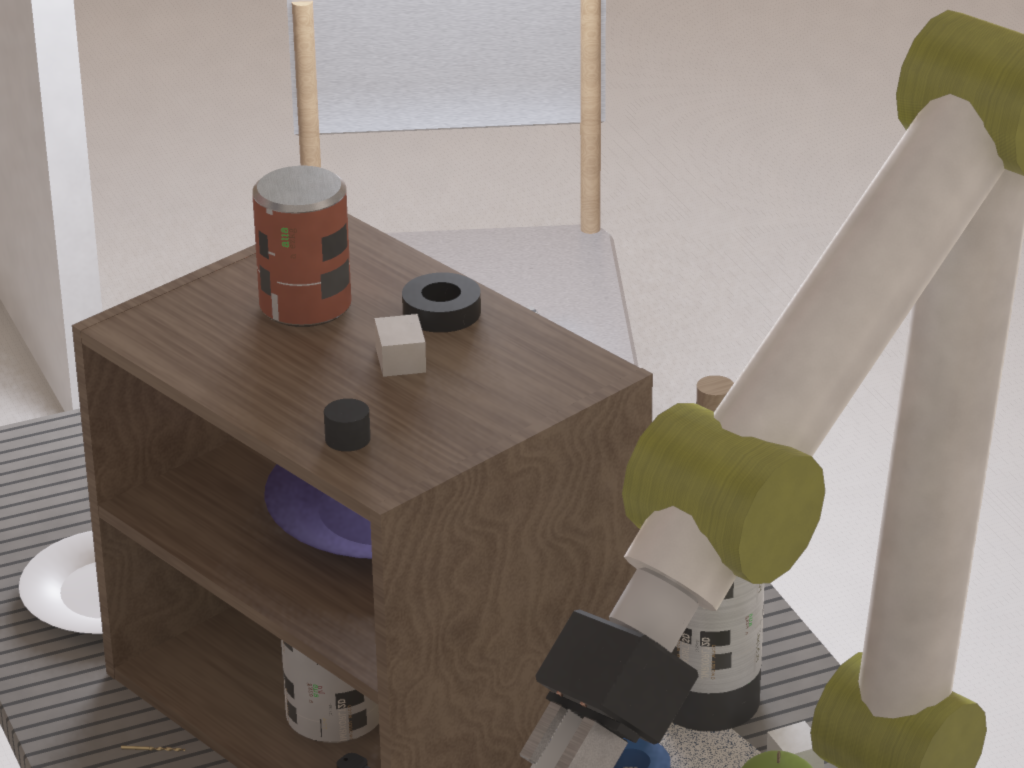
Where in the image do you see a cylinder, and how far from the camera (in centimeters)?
(347, 425), 233.1 centimeters

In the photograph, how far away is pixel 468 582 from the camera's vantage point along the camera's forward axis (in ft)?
7.783

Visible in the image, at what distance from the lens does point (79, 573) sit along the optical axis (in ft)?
9.217

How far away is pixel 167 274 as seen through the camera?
16.968 feet

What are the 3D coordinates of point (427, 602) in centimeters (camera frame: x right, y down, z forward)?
(-6.3, 16.3, 234.7)

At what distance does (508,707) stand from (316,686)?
6.89 inches

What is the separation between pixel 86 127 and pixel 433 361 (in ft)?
10.763

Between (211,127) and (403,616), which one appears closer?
(403,616)

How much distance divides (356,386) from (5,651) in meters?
0.491

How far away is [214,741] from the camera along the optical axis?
259.0cm

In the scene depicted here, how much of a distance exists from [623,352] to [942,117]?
1.953 m

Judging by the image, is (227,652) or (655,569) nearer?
(655,569)

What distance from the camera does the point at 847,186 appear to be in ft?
17.723

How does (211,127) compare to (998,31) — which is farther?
(211,127)

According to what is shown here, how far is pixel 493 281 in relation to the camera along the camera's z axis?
421.7 centimetres

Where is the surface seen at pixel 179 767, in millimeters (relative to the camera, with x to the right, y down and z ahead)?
(-273, 315, 2580)

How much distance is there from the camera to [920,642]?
2306 mm

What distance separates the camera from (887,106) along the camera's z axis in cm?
565.8
